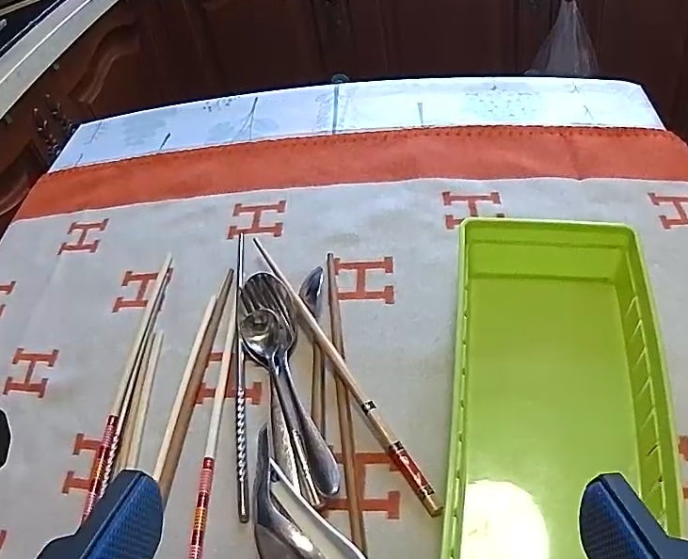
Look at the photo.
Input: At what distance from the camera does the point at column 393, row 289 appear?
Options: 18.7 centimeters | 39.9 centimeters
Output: 39.9 centimeters
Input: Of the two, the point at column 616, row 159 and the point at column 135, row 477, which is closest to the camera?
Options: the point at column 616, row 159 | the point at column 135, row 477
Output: the point at column 135, row 477
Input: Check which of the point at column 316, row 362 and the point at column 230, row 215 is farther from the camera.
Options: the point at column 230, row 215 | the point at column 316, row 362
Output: the point at column 230, row 215
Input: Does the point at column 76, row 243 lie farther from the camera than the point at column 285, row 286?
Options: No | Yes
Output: Yes
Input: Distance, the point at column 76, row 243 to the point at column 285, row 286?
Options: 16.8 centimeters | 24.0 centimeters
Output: 24.0 centimeters
